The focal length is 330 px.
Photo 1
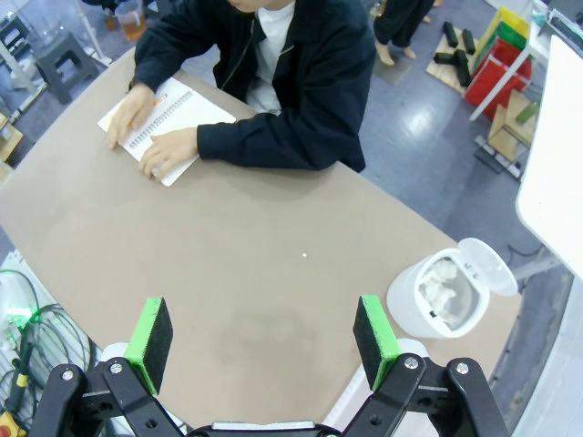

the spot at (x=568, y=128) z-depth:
82 centimeters
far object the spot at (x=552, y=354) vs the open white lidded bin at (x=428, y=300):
the spot at (x=552, y=354)
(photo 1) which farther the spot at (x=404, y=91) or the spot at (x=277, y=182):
the spot at (x=404, y=91)
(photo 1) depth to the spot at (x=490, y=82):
165 centimeters
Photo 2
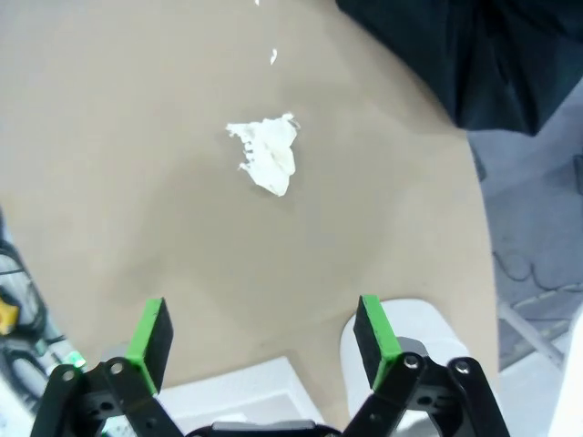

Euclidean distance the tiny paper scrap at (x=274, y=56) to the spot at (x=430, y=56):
15 centimeters
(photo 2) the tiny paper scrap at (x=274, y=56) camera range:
30 centimeters
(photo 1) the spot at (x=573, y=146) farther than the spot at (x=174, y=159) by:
18 centimeters
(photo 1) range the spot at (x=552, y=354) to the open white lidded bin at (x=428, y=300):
161 centimeters
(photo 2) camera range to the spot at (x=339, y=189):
34 centimeters
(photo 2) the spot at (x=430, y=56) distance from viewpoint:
25 centimeters
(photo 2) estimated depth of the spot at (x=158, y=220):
35 centimeters
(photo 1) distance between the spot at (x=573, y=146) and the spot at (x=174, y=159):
120 centimeters
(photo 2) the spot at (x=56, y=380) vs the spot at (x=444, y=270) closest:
the spot at (x=56, y=380)
